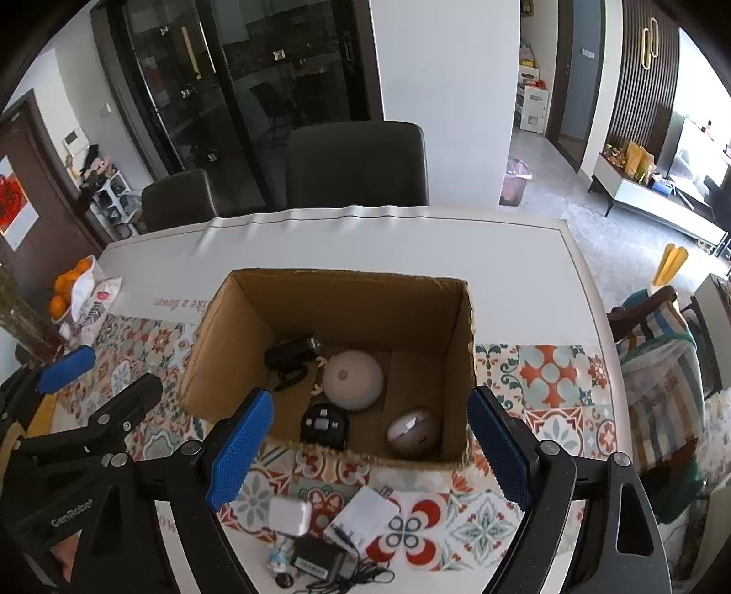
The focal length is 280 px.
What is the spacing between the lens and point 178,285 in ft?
1.619

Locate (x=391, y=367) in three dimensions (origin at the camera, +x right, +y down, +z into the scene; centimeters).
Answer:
(2.7, 6.3, 33.5)

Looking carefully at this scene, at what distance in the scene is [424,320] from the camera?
0.275m

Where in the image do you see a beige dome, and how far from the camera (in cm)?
(354, 380), 30.5 cm

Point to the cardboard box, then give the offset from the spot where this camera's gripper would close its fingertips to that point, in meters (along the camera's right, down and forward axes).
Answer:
[347,293], offset (-0.021, -0.056, 0.129)

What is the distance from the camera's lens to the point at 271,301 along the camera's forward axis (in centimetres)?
29.5

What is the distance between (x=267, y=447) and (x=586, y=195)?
2657 millimetres

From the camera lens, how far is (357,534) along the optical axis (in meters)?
0.230

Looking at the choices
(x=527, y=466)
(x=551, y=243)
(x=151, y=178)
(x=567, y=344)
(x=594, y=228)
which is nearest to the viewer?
(x=527, y=466)

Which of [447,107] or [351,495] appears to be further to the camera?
[447,107]

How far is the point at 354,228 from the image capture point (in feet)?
1.666

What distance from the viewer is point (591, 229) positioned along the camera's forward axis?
1.459m

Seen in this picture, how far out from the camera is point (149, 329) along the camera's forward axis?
1.442 ft

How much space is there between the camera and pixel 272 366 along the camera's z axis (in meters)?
0.340

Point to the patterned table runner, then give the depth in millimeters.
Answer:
[558, 379], 308 millimeters

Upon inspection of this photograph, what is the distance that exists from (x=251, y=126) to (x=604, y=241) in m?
2.333

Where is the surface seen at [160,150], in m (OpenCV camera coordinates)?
(-1.402, -1.104, 1.248)

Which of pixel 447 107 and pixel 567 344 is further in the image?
pixel 447 107

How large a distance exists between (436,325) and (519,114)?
360.4 cm

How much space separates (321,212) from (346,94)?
3.191 feet
